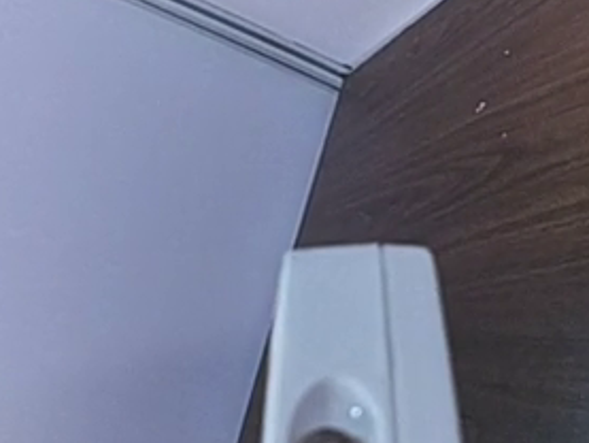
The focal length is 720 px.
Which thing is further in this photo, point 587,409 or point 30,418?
point 30,418

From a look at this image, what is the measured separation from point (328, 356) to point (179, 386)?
77.5 centimetres

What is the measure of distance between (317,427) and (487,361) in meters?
0.372

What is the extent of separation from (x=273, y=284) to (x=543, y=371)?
1.797ft

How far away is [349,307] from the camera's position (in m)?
0.097

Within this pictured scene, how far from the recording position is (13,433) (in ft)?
2.479

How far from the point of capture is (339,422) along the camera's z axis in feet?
0.267

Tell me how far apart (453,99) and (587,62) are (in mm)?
180

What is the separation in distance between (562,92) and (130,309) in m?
0.560

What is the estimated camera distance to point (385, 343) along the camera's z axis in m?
0.091

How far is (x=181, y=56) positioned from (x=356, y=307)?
2.850 ft

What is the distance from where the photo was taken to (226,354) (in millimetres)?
858

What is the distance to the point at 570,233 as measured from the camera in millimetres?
400

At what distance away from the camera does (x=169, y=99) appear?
902 millimetres

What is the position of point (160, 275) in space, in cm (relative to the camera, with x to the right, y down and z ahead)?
(-16.0, 6.5, 85.1)

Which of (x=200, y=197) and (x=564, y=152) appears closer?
(x=564, y=152)

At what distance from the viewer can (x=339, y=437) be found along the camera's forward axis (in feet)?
0.262

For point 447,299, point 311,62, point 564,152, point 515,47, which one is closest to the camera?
point 564,152

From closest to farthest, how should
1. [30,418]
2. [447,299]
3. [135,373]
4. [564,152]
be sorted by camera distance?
[564,152] < [447,299] < [30,418] < [135,373]

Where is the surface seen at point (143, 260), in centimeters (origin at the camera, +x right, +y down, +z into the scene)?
(-18.0, 4.7, 84.8)

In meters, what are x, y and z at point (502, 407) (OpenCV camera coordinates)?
(0.120, 0.108, 0.397)

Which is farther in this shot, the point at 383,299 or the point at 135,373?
the point at 135,373

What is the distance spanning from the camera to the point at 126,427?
80.0 cm
